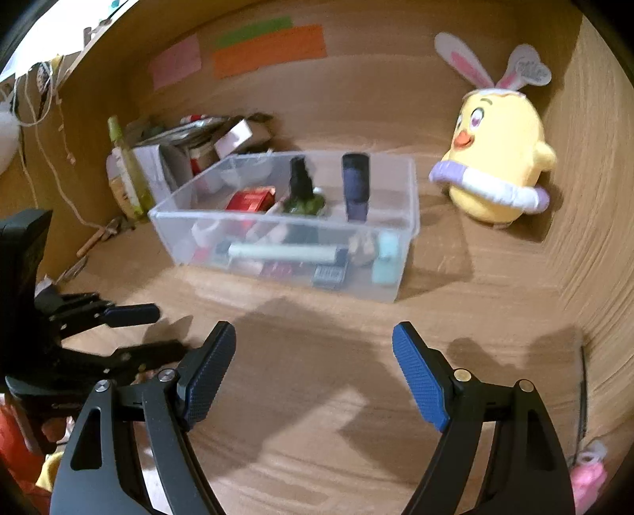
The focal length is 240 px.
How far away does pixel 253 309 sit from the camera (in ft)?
0.68

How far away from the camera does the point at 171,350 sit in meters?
0.15

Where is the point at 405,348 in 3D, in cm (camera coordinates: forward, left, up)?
(9.8, -4.1, -3.7)

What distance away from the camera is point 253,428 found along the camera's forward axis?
130 mm

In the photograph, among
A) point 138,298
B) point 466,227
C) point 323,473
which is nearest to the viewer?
point 323,473

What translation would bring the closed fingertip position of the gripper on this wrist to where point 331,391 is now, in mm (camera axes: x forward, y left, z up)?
(17, -12, -48)

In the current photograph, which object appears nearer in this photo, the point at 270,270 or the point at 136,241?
the point at 270,270

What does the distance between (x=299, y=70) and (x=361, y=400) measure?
437 millimetres

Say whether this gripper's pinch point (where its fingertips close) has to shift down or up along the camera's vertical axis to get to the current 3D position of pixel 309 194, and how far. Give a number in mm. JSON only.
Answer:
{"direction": "up", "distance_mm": 98}

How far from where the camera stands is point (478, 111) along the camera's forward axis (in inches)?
7.43

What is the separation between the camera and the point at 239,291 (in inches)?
8.97

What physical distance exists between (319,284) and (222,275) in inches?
4.23

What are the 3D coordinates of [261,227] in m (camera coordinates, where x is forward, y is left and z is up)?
(0.184, 0.039, 0.027)

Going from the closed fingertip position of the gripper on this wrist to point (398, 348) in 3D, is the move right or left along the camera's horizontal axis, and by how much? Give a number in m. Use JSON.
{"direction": "right", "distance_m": 0.040}

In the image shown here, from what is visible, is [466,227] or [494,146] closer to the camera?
[494,146]

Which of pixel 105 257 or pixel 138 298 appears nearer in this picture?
pixel 138 298

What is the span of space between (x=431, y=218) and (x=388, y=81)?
0.22 meters

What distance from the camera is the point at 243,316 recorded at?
204 mm

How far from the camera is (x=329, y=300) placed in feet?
0.68

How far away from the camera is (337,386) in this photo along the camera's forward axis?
0.15 metres

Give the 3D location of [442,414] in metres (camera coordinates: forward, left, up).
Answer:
(0.057, -0.040, -0.047)

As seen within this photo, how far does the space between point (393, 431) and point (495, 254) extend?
217 millimetres

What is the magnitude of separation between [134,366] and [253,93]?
435mm

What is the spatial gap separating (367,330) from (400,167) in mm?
194

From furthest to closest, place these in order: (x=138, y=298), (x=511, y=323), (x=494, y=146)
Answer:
(x=138, y=298) → (x=494, y=146) → (x=511, y=323)

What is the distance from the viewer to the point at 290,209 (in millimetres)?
224

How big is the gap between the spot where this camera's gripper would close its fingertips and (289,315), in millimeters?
74
